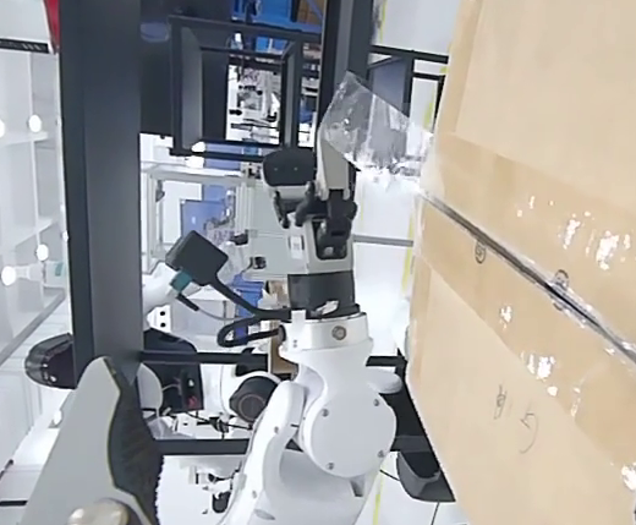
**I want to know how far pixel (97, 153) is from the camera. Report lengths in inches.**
31.4 inches

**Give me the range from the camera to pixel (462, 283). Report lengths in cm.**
26.5 centimetres

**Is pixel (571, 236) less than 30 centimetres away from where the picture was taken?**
yes

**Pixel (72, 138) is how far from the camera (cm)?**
75.1 centimetres

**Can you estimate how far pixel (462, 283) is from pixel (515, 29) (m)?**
0.110 metres

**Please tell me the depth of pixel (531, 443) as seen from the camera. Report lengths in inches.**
7.8 inches

